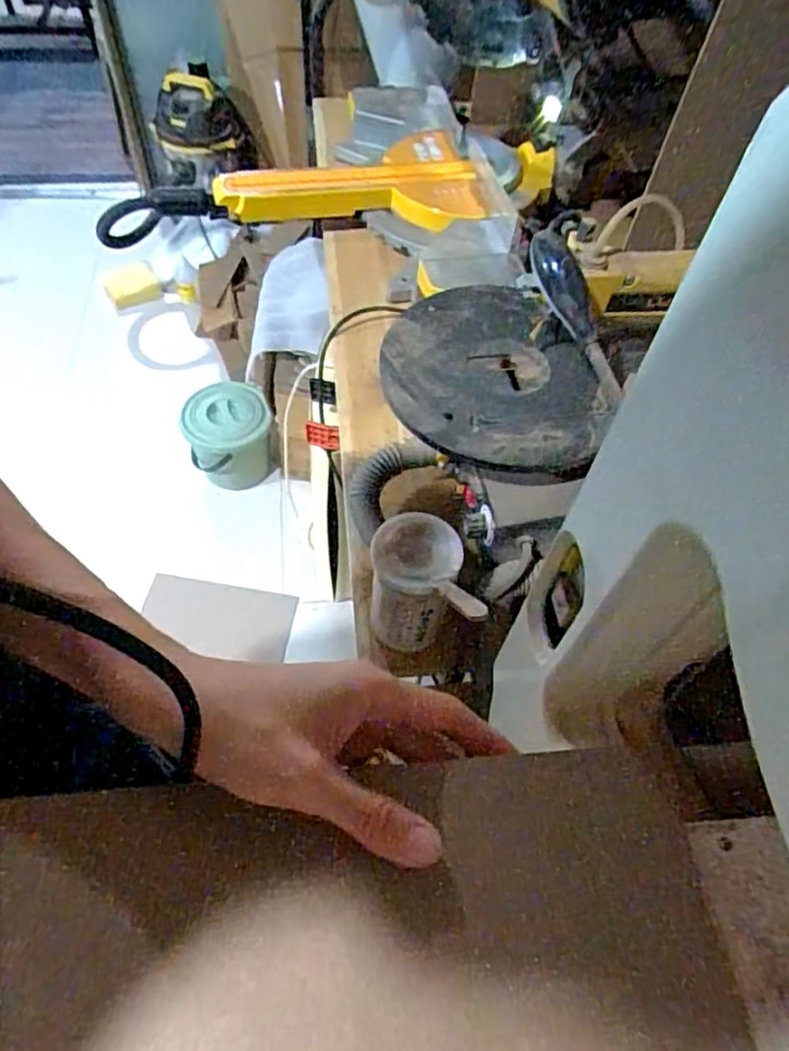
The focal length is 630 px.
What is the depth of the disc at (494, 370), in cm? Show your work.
Opposite edges: (379, 378), (598, 378)
True size ~ 20.4 cm
Apparent size = 598 - 379 = 219 px
Distance = focal length * true size / apparent size = 630 * 20.4 / 219 = 58.7 cm
